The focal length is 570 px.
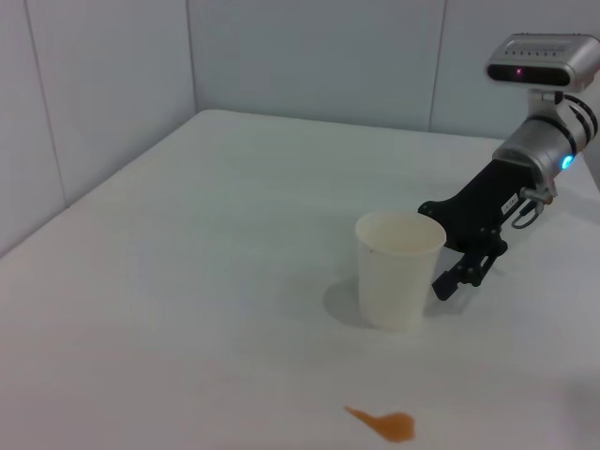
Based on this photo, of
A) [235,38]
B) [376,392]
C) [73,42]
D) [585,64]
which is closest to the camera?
[376,392]

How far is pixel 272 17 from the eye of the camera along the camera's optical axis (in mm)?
860

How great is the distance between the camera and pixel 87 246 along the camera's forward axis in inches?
22.04

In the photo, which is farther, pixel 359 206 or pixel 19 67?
pixel 359 206

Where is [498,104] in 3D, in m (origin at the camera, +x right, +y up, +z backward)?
(0.305, 0.184, -0.859)

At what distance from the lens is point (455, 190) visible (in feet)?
2.315

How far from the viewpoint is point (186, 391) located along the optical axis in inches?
15.68

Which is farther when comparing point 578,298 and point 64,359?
point 578,298

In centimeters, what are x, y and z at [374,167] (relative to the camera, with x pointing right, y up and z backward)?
(10.8, 8.0, -76.2)

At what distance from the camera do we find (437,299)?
505 millimetres

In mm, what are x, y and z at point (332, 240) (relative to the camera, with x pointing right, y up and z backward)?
(40, -14, -588)

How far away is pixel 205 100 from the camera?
945 mm

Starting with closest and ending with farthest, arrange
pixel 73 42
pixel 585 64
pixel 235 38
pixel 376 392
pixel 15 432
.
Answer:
pixel 15 432
pixel 376 392
pixel 585 64
pixel 73 42
pixel 235 38

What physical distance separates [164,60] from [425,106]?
1.293 feet

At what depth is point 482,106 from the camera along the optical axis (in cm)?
86.5

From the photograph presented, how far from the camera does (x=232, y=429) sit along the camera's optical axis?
371 millimetres

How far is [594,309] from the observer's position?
1.642 ft

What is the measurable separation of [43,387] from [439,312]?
31.2 centimetres

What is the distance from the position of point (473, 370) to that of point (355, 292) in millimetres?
124

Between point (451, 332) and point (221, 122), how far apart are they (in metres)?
0.554

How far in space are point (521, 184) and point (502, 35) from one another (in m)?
0.403

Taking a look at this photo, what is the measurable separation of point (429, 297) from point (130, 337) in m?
0.256
